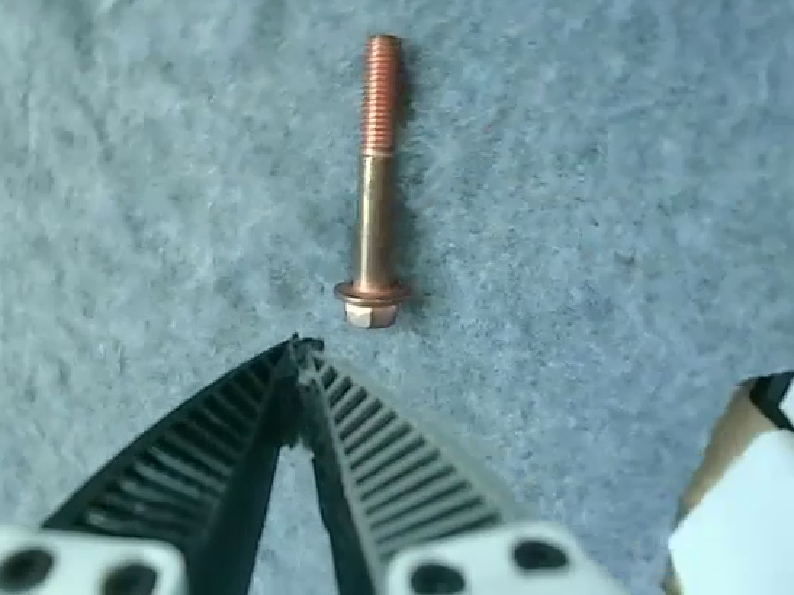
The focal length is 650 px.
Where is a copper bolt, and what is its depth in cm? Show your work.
Location: (370, 189)
Endpoints: (371, 37), (371, 327)
Size in pixels = 327 - 37 = 290 px
Real size ~ 7.5 cm
Distance = focal length * real size / size in pixels = 650 * 7.5 / 290 = 16.8 cm
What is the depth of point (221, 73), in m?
0.181
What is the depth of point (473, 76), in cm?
16.3
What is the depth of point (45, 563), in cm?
7.3
